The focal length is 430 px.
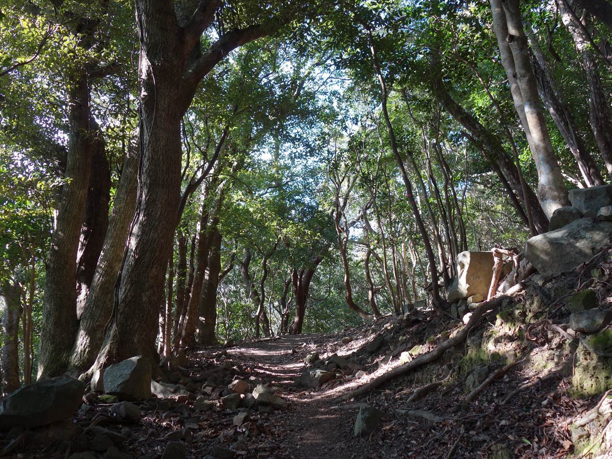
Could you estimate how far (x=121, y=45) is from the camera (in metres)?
8.15

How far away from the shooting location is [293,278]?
67.3 ft

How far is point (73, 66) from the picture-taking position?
7.43m

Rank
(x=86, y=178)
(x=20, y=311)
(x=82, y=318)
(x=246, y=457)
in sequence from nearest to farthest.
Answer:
1. (x=246, y=457)
2. (x=82, y=318)
3. (x=86, y=178)
4. (x=20, y=311)

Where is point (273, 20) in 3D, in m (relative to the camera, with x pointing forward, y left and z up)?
(7.22, 0.54, 3.49)

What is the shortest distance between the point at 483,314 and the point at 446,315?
1.59 metres

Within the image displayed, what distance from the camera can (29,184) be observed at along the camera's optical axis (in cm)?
816

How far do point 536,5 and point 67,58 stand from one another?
344 inches

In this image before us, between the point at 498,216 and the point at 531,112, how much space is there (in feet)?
65.1

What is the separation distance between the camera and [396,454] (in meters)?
4.17

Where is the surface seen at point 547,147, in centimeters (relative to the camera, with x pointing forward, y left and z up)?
(583, -332, 113)

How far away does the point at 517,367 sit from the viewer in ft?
13.8

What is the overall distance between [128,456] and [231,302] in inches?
1032

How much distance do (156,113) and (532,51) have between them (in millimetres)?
7321

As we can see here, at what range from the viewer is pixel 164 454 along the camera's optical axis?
12.1 feet

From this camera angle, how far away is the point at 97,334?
21.6 feet

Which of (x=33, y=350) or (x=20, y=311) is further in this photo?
(x=33, y=350)

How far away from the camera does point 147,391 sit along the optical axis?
201 inches

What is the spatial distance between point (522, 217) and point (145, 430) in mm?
6637

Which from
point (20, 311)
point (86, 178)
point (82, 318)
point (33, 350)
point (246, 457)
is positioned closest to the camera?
point (246, 457)

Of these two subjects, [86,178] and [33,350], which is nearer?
[86,178]

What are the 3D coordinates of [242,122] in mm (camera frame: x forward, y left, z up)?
(10101, 1471, 2493)

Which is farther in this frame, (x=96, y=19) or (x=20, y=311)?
(x=20, y=311)
